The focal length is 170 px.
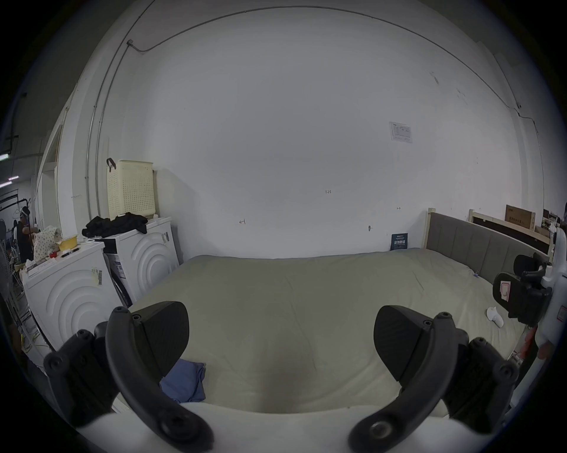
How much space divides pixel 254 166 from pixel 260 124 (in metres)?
0.329

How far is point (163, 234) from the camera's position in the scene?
1046 millimetres

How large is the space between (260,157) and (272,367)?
3.904ft

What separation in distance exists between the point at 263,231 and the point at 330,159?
0.719 meters

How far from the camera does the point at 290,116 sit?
3.432ft

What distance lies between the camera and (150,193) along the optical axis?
108.8 cm

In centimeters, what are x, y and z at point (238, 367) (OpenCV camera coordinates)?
(-13.6, 42.1, 37.3)

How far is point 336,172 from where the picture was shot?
1126 mm

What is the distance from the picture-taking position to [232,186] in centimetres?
118.2

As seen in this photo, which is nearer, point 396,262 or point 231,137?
point 396,262

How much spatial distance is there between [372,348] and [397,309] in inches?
21.14

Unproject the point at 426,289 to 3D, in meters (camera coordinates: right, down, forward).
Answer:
(0.728, 0.317, 0.613)

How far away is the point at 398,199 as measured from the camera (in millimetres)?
1138

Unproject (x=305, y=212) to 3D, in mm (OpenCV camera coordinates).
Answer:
(155, -105, 1197)

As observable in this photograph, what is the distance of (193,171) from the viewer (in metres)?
1.167

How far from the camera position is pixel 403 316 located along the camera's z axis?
0.061 metres

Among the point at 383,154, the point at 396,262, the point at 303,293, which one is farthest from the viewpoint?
the point at 383,154

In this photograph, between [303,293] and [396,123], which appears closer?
[303,293]

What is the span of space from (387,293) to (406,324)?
0.800 m

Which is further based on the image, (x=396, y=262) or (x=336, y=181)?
(x=336, y=181)

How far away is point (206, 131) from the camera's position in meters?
1.089

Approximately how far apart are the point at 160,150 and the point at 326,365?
180.7 cm

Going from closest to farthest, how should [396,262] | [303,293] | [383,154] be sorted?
[303,293] < [396,262] < [383,154]
